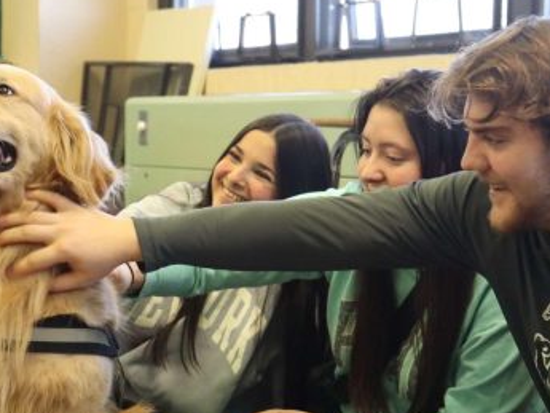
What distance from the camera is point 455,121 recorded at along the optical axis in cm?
173

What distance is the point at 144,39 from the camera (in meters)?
5.78

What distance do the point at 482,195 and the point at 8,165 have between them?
0.76m

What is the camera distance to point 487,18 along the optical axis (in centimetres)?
437

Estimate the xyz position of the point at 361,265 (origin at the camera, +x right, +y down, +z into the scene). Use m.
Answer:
(0.13, 0.09, 1.54)

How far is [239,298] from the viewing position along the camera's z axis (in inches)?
83.7

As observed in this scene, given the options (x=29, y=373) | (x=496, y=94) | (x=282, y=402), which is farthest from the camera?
(x=282, y=402)

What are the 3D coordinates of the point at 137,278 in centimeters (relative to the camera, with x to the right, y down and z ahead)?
(-24, 13, 176)

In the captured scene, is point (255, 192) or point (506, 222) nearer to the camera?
point (506, 222)

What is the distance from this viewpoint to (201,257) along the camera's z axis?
151 cm

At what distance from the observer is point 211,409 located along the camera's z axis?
207 cm

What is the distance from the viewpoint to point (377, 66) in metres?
4.59

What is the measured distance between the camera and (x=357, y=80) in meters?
4.69

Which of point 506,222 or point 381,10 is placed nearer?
point 506,222

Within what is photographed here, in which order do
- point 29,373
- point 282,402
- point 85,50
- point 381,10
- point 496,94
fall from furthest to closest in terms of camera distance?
point 85,50 → point 381,10 → point 282,402 → point 29,373 → point 496,94

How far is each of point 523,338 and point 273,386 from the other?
2.39ft

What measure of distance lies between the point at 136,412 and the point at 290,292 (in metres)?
0.44

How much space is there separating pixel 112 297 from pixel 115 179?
0.67 feet

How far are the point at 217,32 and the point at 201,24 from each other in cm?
17

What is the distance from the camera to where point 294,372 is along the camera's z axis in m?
2.09

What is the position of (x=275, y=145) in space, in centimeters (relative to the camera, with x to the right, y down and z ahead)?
(0, -13, 211)

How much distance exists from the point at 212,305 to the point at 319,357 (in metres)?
0.25

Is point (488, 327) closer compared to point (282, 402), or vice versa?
point (488, 327)
